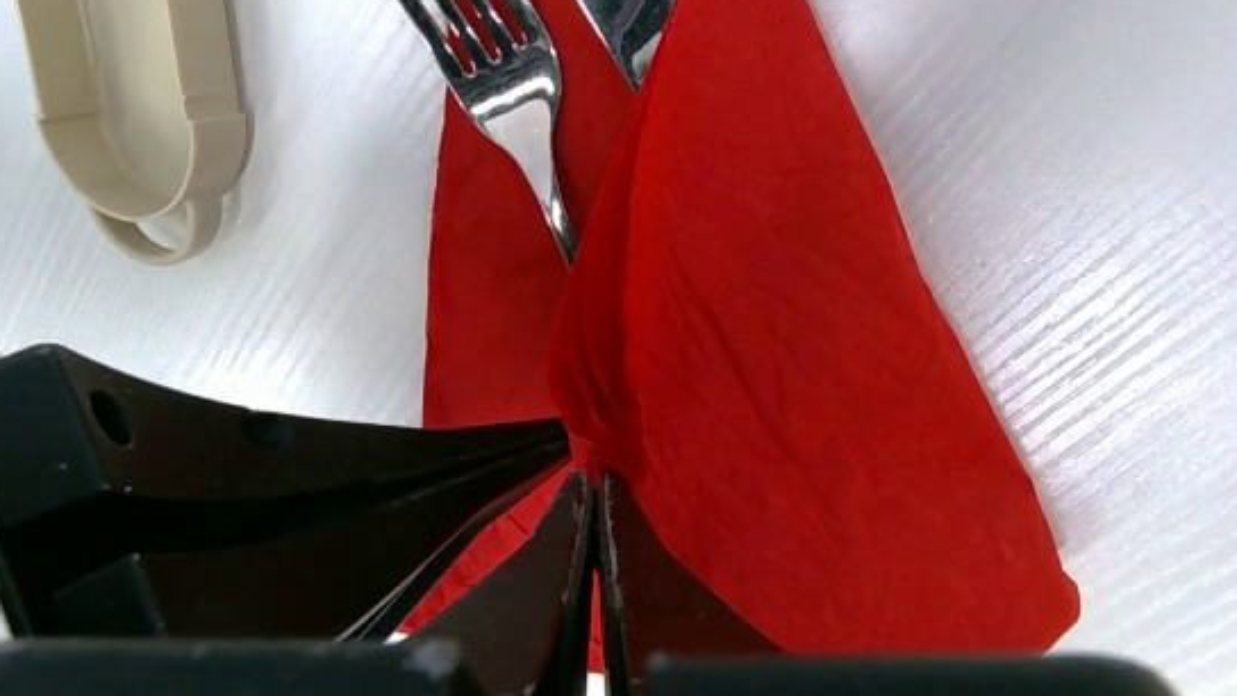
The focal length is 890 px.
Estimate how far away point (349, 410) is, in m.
0.249
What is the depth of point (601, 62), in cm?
19.2
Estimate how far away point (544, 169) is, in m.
0.204
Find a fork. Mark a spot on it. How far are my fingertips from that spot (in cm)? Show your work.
Where the fingertips would meet: pixel (591, 493), depth ≈ 14.9 cm
Fork: pixel (505, 80), depth ≈ 20.0 cm
Ahead = object depth − fingertip depth = 20.0 − 14.9 = 5.1 cm
Right of the fingertips ≈ -2.0 cm
Down from the fingertips ≈ -8.6 cm
Straight-line distance = √(ahead² + right² + down²) = √(5.1² + (-2.0)² + (-8.6)²) = 10.2 cm
